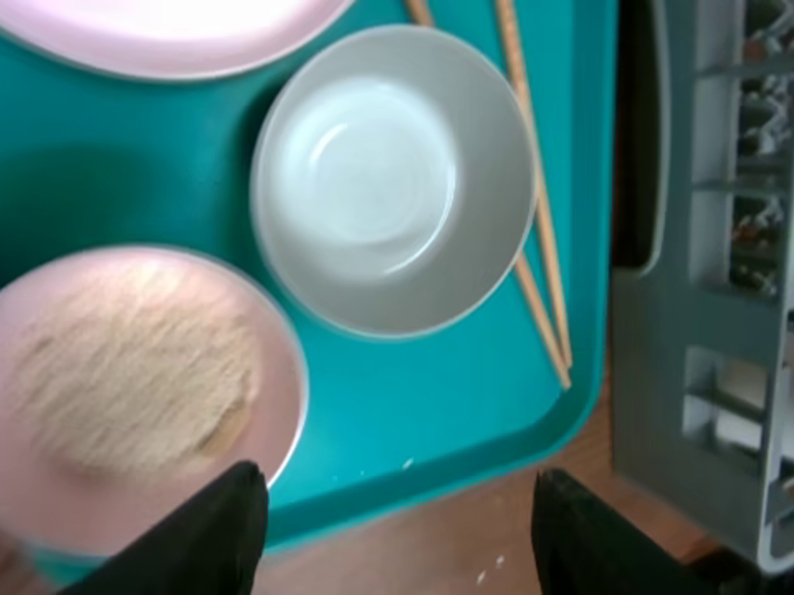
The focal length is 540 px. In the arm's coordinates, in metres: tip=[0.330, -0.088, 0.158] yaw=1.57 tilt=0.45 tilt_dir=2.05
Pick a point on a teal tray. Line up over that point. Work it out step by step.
Teal tray: at (57, 159)
Where the gripper would land: (273, 314)
Gap right in the image ≈ -0.071 m
Gap up in the image ≈ 0.056 m
Image right, in the arm's axes = (cos(yaw), sin(yaw)) = (cos(1.57), sin(1.57)) = (0.001, 1.000)
Image up, in the arm's axes = (-sin(yaw), cos(yaw)) = (-1.000, 0.001)
Move = gap right * image right + gap up * image up = -0.071 * (0.001, 1.000) + 0.056 * (-1.000, 0.001) = (-0.056, -0.071) m
New position = tip + move = (0.330, -0.088) + (-0.056, -0.071) = (0.274, -0.159) m
Length of the move = sqrt((-0.056)^2 + (-0.071)^2) = 0.090 m
Lined up to begin with (within 0.02 m)? 0.090 >= 0.02, so no
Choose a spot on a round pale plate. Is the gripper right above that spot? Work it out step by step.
Round pale plate: at (71, 513)
Where the gripper would land: (273, 314)
Gap right in the image ≈ -0.078 m
Gap up in the image ≈ -0.076 m
Image right, in the arm's axes = (cos(yaw), sin(yaw)) = (cos(1.57), sin(1.57)) = (0.001, 1.000)
Image up, in the arm's axes = (-sin(yaw), cos(yaw)) = (-1.000, 0.001)
Move = gap right * image right + gap up * image up = -0.078 * (0.001, 1.000) + (-0.076) * (-1.000, 0.001) = (0.076, -0.078) m
New position = tip + move = (0.330, -0.088) + (0.076, -0.078) = (0.406, -0.166) m
Length of the move = sqrt(0.076^2 + (-0.078)^2) = 0.109 m
Lined up (within 0.02 m)? 0.109 >= 0.02, so no
